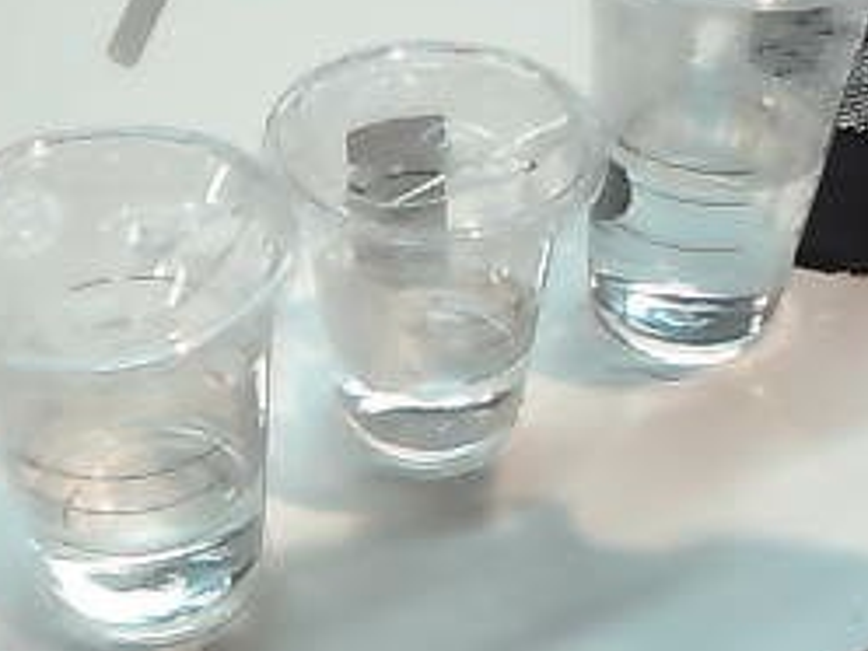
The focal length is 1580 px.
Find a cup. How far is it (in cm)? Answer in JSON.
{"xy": [99, 274], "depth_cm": 38.2}
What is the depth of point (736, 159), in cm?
46.7
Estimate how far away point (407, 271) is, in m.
0.436
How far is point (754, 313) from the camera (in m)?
0.521
